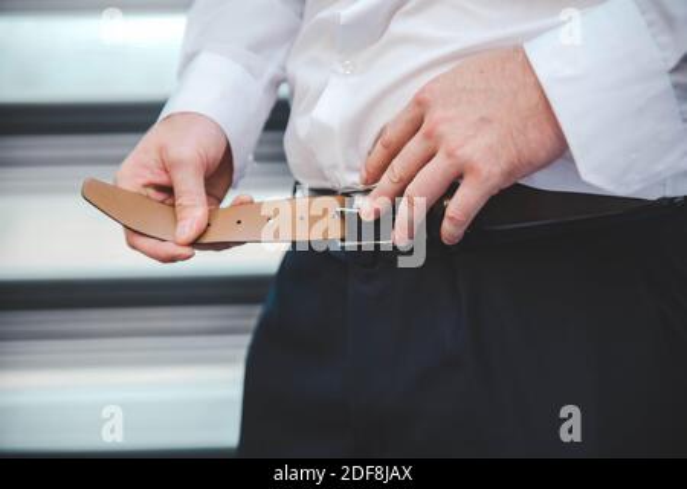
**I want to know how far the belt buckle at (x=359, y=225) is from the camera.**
76 centimetres.

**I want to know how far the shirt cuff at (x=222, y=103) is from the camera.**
89 centimetres.

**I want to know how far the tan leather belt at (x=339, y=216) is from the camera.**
75 centimetres.

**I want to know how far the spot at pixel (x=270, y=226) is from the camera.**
76 centimetres.

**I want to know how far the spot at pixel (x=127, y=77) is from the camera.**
119 centimetres.

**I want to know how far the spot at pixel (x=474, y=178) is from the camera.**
70 centimetres.

